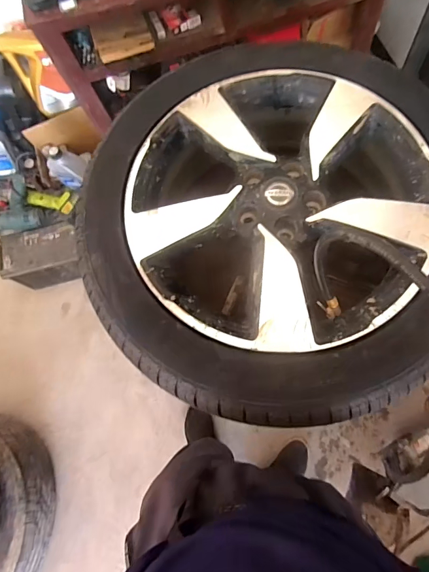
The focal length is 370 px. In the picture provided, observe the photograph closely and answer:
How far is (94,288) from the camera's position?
0.56 metres

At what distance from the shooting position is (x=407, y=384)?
1.576 ft

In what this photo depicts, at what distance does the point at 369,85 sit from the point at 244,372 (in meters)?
0.50

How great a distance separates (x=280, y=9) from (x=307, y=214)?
86.5cm

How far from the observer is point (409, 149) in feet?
1.86

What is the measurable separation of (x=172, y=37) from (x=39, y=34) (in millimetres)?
368

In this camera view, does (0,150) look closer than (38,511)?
No

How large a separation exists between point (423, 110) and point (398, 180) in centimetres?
11.3

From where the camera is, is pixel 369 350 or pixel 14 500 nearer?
pixel 369 350

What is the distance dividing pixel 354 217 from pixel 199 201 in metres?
0.24

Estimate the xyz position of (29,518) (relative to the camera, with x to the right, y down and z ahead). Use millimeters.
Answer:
(-538, 674, 1185)

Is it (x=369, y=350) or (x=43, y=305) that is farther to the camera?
(x=43, y=305)

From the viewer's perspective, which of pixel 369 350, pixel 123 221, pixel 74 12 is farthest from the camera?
pixel 74 12

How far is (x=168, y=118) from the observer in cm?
63.0

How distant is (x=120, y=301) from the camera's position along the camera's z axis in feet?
1.79

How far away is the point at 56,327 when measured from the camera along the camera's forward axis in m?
1.48

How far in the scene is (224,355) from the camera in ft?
1.66

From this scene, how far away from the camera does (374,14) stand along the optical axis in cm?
112.3

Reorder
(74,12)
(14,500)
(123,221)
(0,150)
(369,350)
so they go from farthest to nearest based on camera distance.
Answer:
(0,150) > (14,500) > (74,12) > (123,221) > (369,350)

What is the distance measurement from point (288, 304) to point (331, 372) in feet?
0.34

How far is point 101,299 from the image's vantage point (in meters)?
0.56

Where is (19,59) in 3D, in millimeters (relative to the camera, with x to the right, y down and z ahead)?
(-686, -801, 1308)

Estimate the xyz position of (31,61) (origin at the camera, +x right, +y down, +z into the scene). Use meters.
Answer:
(-0.654, -0.803, 1.322)
